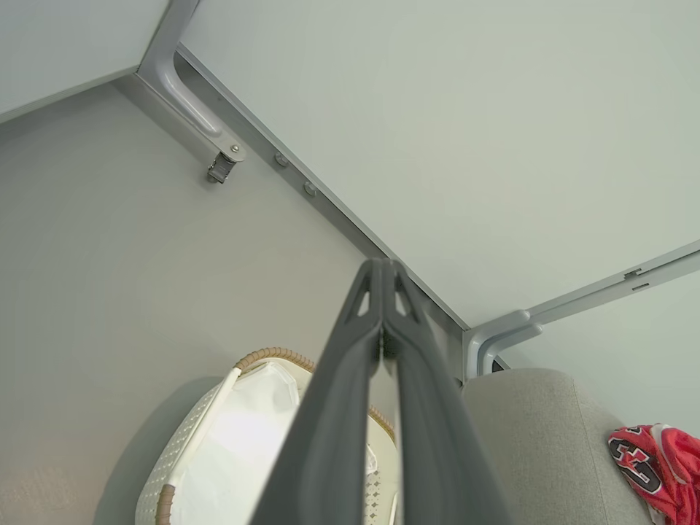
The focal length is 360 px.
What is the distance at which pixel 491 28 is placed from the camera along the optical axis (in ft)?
1.87

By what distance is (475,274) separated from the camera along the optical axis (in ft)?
2.88

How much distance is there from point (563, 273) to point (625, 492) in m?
0.48

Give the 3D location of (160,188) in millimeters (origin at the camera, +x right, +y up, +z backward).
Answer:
(-332, 130, -636)

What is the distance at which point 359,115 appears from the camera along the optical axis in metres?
0.71

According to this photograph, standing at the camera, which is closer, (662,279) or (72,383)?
(72,383)

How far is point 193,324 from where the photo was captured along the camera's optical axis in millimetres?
564

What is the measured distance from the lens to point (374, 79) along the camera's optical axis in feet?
2.18

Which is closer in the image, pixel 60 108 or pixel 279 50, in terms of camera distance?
pixel 60 108

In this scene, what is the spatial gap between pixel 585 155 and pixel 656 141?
0.397 feet

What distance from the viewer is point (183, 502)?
0.38 m

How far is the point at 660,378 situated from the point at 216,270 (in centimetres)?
123.9

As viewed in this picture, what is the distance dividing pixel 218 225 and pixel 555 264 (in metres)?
0.75

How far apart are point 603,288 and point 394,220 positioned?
54.5 centimetres

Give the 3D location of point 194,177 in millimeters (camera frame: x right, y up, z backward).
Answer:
(-298, 164, -697)

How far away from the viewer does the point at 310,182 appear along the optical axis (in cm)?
89.5

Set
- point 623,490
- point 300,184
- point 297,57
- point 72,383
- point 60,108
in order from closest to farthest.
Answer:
point 72,383 → point 623,490 → point 60,108 → point 297,57 → point 300,184

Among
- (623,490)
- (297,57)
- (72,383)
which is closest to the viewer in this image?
(72,383)

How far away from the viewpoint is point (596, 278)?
0.80m

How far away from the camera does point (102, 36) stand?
0.47 metres

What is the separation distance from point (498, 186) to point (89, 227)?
73.1cm

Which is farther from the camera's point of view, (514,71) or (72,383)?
(514,71)

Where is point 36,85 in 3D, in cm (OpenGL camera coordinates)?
(-38.6, 21.9, -43.9)
